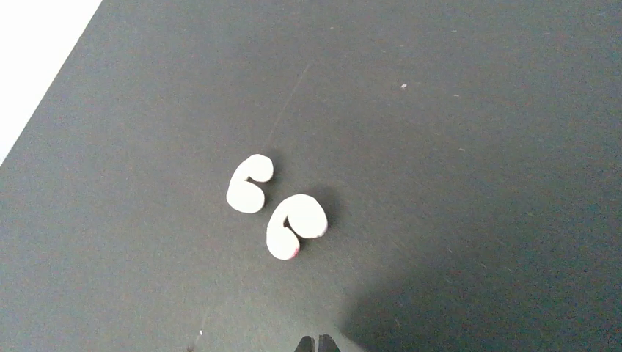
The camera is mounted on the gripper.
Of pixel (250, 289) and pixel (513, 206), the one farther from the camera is pixel (250, 289).
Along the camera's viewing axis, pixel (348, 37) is 16.0 centimetres out.
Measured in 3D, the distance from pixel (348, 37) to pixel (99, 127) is 19.2 centimetres.
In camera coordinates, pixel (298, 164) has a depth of 14.9 centimetres.
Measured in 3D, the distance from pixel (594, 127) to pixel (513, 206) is 3.7 centimetres.
